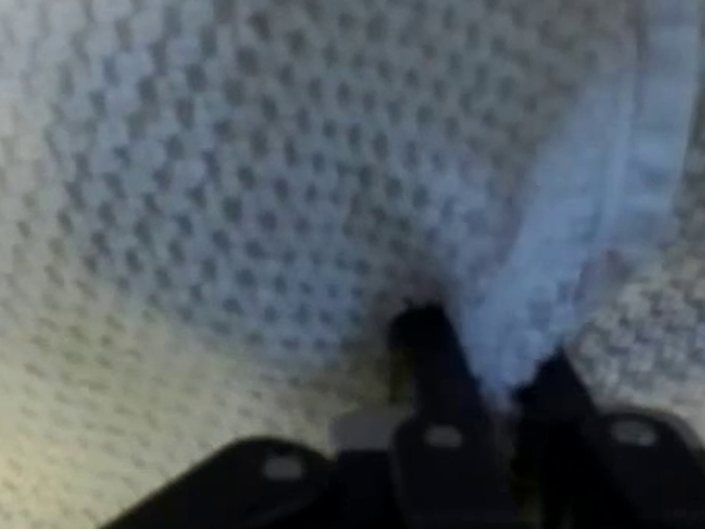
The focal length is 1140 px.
The scene depth at the spot at column 291, row 252 is 14.3 centimetres.
From where the picture was taken, the spot at column 154, row 112 is about 13.2 centimetres away.
The z-distance from the camera to the spot at column 466, row 507 is 10.7 centimetres.
The distance between the lens and the spot at column 193, row 405 is 15.5 centimetres.
